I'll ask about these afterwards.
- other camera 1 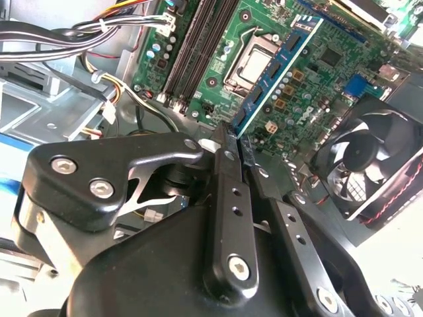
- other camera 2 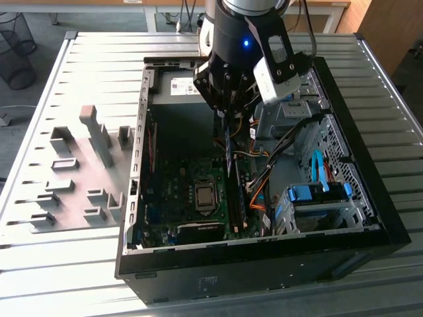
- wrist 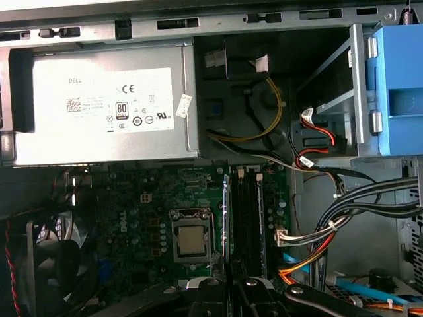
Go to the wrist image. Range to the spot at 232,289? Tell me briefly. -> The spot at 232,289 is at a depth of 11.3 centimeters.
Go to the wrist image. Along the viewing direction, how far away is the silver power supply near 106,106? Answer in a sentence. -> The camera is separated from the silver power supply near 106,106 by 17.9 centimeters.
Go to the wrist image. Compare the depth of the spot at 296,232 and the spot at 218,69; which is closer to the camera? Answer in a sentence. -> Between the spot at 296,232 and the spot at 218,69, the one closer to the camera is the spot at 218,69.
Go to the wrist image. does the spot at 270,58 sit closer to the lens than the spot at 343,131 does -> Yes
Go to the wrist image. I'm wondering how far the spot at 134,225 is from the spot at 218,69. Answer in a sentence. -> Taking depth into account, the spot at 218,69 and the spot at 134,225 are 20.4 centimeters apart.
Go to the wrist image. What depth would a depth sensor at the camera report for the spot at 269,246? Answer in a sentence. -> The spot at 269,246 lies at roughly 30.5 centimeters from the camera.
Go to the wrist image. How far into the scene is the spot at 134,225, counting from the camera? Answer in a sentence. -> The picture puts the spot at 134,225 at a depth of 31.3 centimeters.
